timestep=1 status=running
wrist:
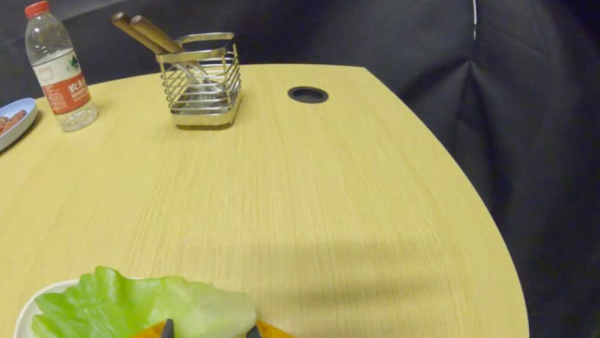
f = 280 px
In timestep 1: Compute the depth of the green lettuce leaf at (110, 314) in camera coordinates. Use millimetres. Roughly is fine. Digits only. 105
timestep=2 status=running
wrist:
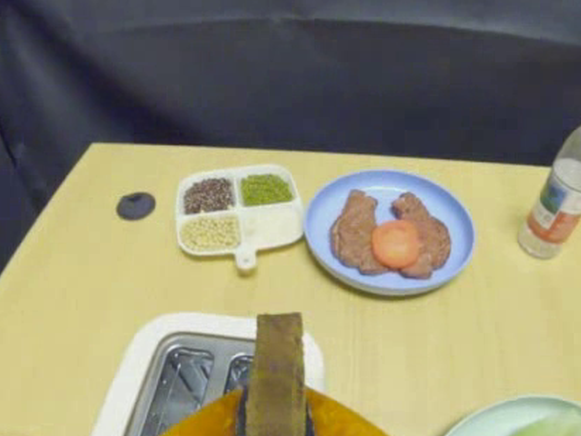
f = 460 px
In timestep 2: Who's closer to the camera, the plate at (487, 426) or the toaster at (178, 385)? toaster
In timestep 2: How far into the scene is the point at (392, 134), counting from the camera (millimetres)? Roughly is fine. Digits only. 781
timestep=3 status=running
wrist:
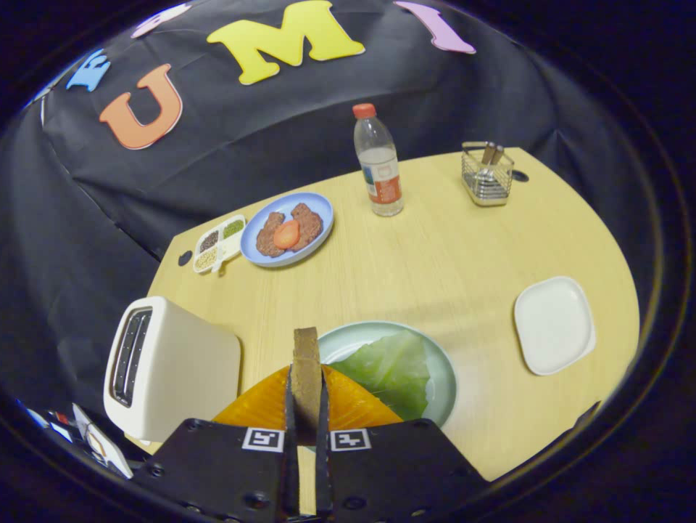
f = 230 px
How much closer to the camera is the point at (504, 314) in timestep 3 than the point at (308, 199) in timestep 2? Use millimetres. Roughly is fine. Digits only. 339
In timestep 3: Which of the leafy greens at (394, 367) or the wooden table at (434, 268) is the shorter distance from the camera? leafy greens
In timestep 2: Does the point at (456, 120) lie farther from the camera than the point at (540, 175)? Yes.
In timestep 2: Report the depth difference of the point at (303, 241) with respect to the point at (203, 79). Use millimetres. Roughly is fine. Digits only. -167
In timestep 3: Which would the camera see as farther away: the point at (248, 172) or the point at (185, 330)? point at (248, 172)
